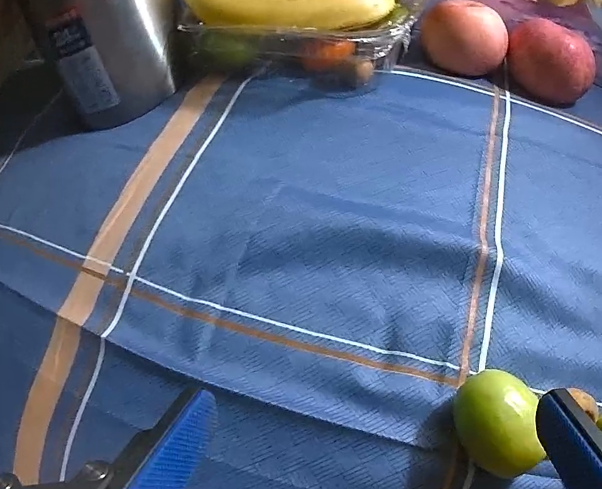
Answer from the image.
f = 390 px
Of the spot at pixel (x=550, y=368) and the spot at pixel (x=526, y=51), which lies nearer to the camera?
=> the spot at pixel (x=550, y=368)
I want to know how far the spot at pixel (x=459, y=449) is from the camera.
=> 0.146 m
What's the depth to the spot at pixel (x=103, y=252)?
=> 0.222 m
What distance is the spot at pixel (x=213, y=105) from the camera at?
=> 0.278 m
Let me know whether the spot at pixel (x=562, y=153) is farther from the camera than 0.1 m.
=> yep
